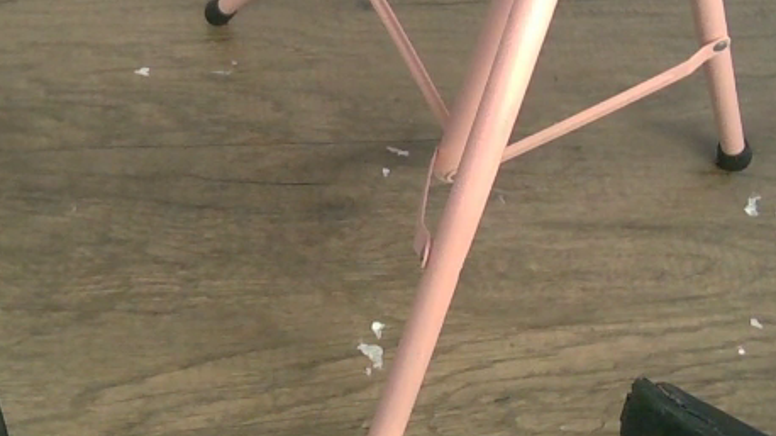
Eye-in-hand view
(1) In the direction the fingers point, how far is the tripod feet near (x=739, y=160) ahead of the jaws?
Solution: About 0.324 m.
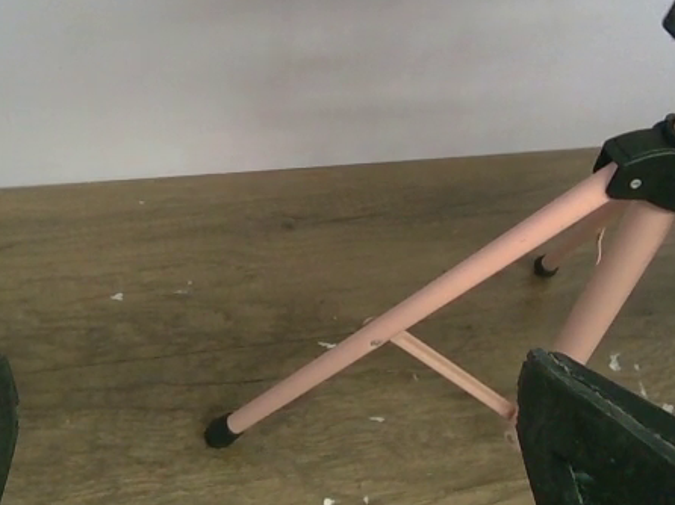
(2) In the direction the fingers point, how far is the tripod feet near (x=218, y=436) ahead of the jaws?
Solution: About 0.218 m.
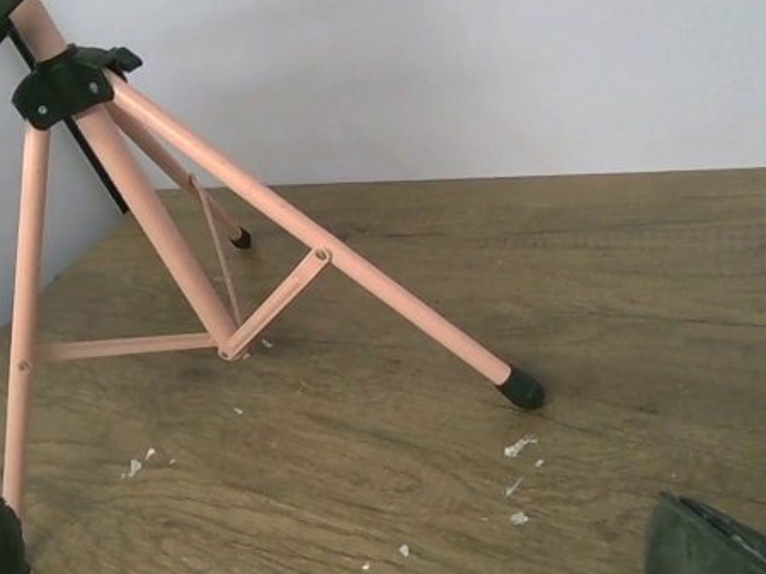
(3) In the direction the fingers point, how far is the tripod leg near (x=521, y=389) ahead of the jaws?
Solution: About 0.261 m.
